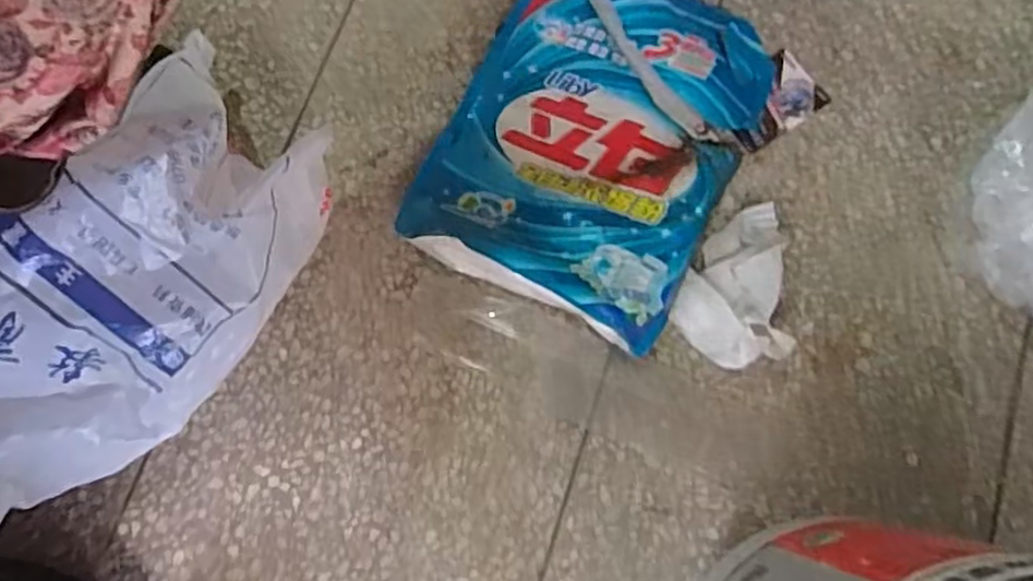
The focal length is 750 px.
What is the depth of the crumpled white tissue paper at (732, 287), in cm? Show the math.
Edge pixels: (740, 209), (740, 371)
True span ≈ 12.0 cm
Apparent span = 371 - 209 = 162 px
Depth = focal length * true span / apparent span = 750 * 12.0 / 162 = 55.6 cm
